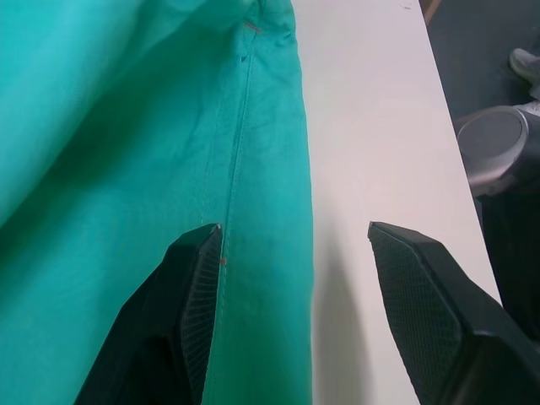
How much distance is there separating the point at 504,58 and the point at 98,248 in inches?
58.74

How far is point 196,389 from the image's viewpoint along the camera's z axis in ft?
0.22

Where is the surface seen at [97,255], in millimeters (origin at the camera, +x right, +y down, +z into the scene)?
(-56, 16, 107)

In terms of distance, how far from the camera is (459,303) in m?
0.06

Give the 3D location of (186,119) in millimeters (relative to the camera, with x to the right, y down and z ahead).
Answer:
(-33, -35, 132)

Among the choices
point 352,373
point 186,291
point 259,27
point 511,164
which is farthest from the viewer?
point 511,164

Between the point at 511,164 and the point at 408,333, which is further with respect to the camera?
the point at 511,164

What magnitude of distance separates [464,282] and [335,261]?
51 mm

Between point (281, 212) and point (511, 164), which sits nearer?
point (281, 212)

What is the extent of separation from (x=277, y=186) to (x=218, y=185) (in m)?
0.02

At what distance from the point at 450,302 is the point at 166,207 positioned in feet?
0.29

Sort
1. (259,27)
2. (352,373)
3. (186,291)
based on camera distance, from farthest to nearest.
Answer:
(259,27) > (352,373) > (186,291)

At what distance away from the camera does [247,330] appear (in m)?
0.10

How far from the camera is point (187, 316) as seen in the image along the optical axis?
2.56 inches

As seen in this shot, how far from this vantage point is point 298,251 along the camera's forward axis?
11.4 centimetres

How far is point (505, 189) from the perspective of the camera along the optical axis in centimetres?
33.1

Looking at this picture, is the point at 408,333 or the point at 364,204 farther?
the point at 364,204

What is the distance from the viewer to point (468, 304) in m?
0.06

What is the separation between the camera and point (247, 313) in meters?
0.10

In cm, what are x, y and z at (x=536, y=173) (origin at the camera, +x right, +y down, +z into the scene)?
(25.2, -3.1, 31.1)

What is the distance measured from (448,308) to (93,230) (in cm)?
10.4

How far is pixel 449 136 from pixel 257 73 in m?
0.10

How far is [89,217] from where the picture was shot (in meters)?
0.11
